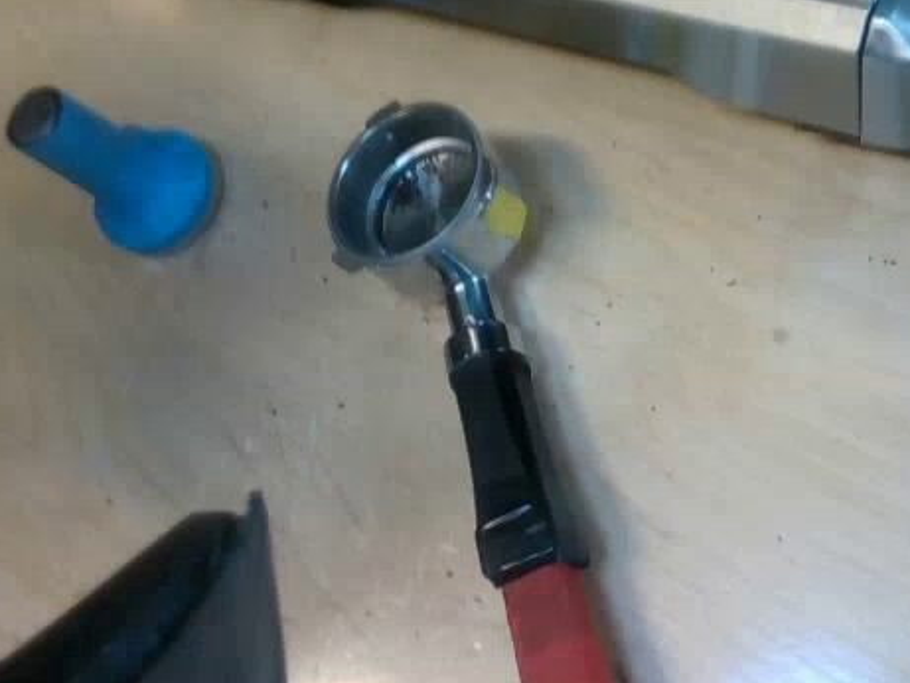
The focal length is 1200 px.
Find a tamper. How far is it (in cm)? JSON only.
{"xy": [141, 182], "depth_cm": 44.4}
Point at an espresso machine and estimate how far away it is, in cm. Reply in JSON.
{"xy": [605, 4], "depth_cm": 37.3}
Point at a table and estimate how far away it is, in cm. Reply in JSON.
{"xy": [802, 350], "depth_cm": 36.6}
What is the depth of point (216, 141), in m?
0.480
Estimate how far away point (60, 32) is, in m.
0.535
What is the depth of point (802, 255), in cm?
37.7
